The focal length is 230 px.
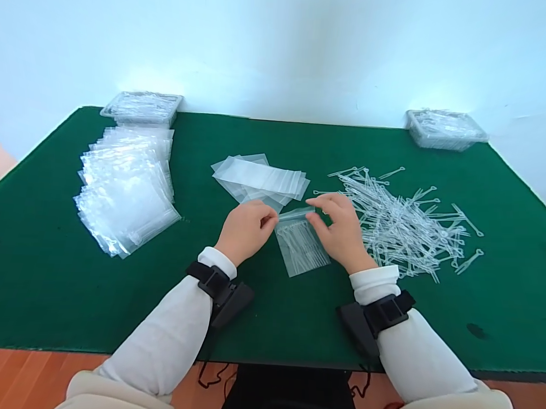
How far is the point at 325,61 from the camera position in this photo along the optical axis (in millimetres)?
711

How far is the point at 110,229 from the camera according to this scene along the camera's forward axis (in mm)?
404

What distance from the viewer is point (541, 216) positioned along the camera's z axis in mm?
492

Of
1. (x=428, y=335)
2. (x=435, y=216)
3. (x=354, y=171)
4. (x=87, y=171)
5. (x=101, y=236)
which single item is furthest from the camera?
(x=354, y=171)

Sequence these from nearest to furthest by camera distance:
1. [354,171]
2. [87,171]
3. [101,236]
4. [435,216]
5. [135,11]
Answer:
[101,236]
[87,171]
[435,216]
[354,171]
[135,11]

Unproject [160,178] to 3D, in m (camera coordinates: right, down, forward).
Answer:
(-0.217, -0.050, 0.453)

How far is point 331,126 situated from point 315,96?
0.113m

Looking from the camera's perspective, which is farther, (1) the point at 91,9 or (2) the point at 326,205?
(1) the point at 91,9

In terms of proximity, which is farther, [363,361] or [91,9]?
[91,9]

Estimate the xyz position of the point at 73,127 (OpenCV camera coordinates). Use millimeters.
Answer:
(-556, -214, 652)

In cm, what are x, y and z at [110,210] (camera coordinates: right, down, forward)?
(-28.5, 1.0, 40.9)

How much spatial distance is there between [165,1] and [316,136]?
619 mm

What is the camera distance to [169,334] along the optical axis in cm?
28.4

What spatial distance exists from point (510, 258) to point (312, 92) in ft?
2.136

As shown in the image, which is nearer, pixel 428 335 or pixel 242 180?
pixel 428 335

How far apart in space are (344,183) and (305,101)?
0.357m

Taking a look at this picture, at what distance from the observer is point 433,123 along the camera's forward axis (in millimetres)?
615

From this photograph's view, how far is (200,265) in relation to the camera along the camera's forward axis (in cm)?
33.1

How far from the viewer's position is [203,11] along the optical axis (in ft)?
2.387

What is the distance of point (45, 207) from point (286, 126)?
0.697 metres

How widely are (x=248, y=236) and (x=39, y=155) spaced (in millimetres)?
611

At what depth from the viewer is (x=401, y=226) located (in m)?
0.471

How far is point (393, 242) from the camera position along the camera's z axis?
448 mm
